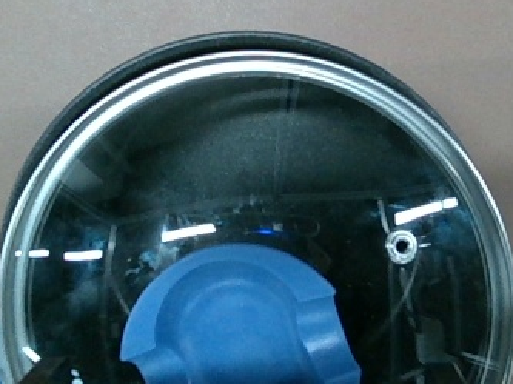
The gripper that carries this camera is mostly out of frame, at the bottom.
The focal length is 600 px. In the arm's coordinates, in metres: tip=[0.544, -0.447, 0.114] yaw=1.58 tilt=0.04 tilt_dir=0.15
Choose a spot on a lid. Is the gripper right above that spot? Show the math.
Lid: pixel (241, 181)
Where the gripper would land: (250, 371)
Error right in the image ≈ -0.005 m
Error up in the image ≈ 0.046 m
Image right, in the arm's axes = (cos(yaw), sin(yaw)) = (cos(1.58), sin(1.58)) = (-0.009, 1.000)
Image up, in the arm's axes = (-sin(yaw), cos(yaw)) = (-1.000, -0.009)
Move = error right * image right + error up * image up = -0.005 * (-0.009, 1.000) + 0.046 * (-1.000, -0.009) = (-0.046, -0.005) m
New position = tip + move = (0.544, -0.447) + (-0.046, -0.005) = (0.498, -0.452) m
Distance to move = sqrt((-0.046)^2 + (-0.005)^2) = 0.046 m
Lined up (within 0.02 m)? 0.046 >= 0.02, so no
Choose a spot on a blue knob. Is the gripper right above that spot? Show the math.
Blue knob: pixel (233, 338)
Where the gripper would land: (250, 371)
Error right in the image ≈ -0.004 m
Error up in the image ≈ 0.012 m
Image right, in the arm's axes = (cos(yaw), sin(yaw)) = (cos(1.58), sin(1.58)) = (-0.009, 1.000)
Image up, in the arm's axes = (-sin(yaw), cos(yaw)) = (-1.000, -0.009)
Move = error right * image right + error up * image up = -0.004 * (-0.009, 1.000) + 0.012 * (-1.000, -0.009) = (-0.012, -0.004) m
New position = tip + move = (0.544, -0.447) + (-0.012, -0.004) = (0.532, -0.451) m
Distance to move = sqrt((-0.012)^2 + (-0.004)^2) = 0.013 m
Lined up (within 0.02 m)? 0.013 < 0.02, so yes
